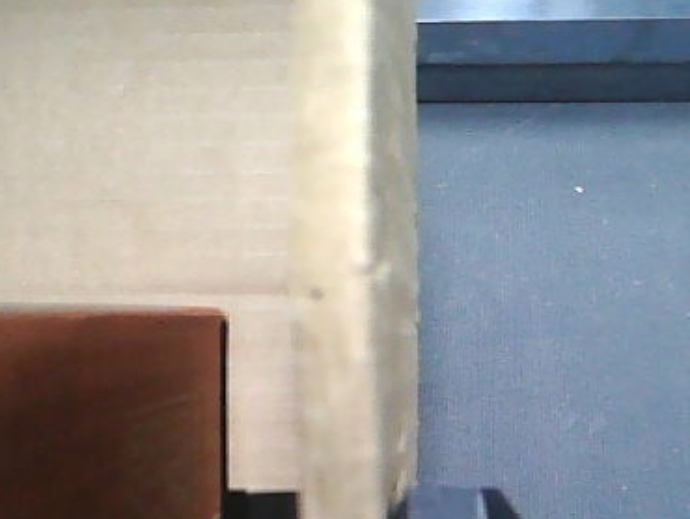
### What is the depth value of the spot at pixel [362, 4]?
7.9 cm.

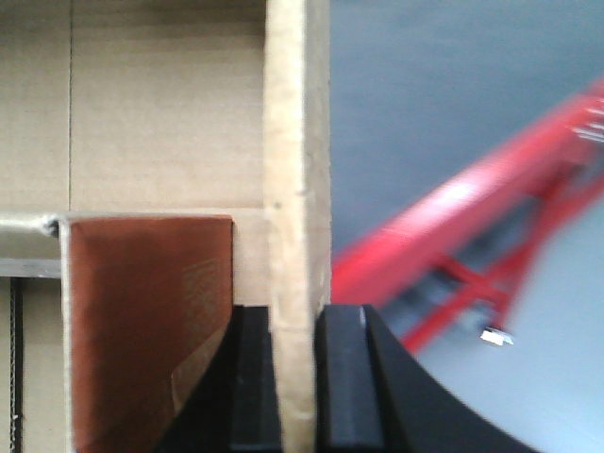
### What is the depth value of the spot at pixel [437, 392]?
7.5 cm.

